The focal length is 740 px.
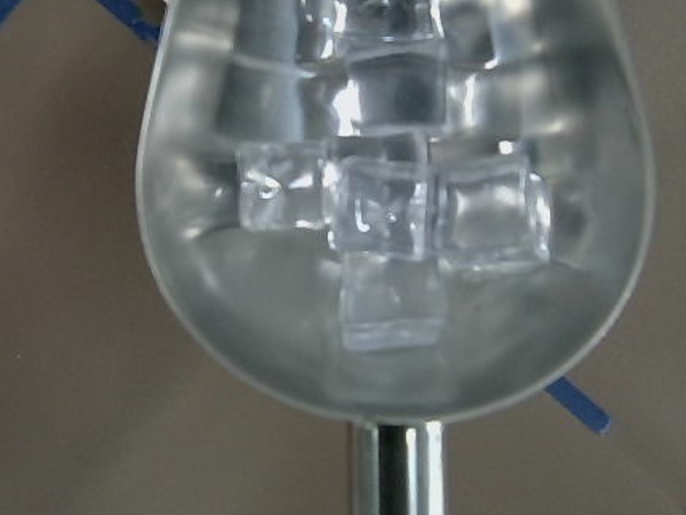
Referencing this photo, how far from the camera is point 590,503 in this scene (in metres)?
0.336

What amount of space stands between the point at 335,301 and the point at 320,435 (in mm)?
212

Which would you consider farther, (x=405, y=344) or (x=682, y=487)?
(x=682, y=487)

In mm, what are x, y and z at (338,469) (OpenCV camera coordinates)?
(-2, 95, 337)

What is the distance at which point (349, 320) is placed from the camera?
5.28 inches

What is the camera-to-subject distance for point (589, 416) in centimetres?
33.2

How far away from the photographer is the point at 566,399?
332mm

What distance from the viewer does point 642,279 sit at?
324 millimetres

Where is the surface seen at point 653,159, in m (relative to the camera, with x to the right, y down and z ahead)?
(0.131, -0.042, 0.312)

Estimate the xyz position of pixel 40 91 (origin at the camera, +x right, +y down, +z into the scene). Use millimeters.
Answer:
(-134, -73, 322)

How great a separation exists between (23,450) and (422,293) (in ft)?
0.889

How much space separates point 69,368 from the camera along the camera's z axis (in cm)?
33.5

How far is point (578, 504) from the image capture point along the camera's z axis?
336mm

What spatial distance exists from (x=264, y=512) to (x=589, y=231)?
0.790ft

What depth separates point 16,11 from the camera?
1.044ft

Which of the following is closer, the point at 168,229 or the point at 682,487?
the point at 168,229

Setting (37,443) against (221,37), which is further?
(37,443)

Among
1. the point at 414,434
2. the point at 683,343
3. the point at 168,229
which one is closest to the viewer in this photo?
the point at 414,434

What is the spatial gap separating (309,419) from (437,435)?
22.0 cm

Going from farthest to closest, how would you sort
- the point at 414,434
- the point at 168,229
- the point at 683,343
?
the point at 683,343 > the point at 168,229 > the point at 414,434

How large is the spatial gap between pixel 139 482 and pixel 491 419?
16.1cm

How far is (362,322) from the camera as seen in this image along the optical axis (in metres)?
0.134

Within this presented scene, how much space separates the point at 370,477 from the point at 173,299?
49 millimetres
